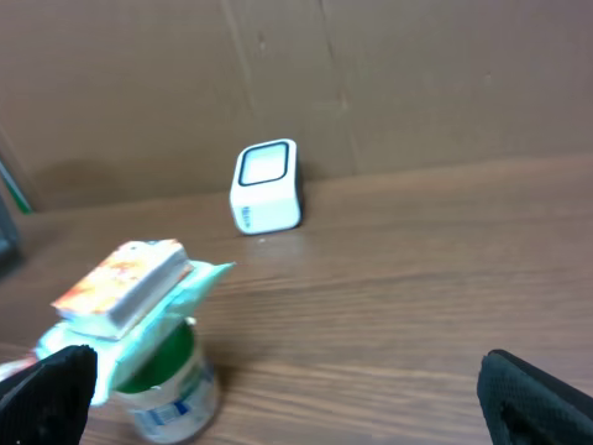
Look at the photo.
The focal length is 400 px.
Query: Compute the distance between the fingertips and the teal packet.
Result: About 0.185 m straight-line.
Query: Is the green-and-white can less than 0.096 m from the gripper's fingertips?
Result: Nope.
